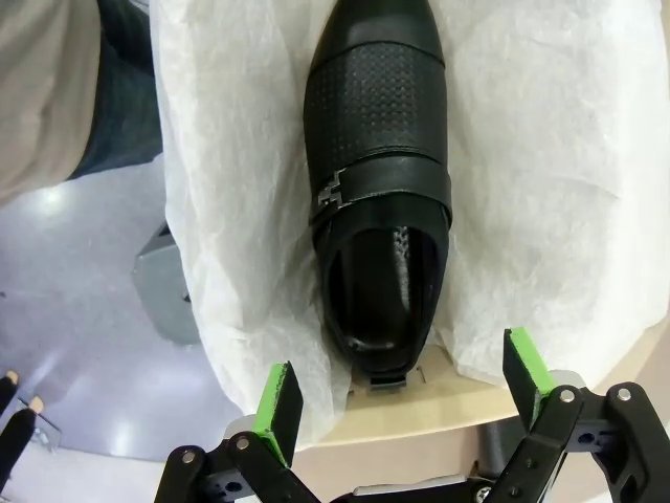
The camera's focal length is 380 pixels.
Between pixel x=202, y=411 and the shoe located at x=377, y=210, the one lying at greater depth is pixel x=202, y=411.
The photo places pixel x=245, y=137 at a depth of 18 centimeters.
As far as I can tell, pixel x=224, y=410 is 152 centimeters from the camera.
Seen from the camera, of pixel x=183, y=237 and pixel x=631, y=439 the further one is pixel x=183, y=237.
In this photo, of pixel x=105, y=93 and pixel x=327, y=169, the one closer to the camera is pixel x=327, y=169.
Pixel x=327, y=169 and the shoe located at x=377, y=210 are 4 centimeters apart.
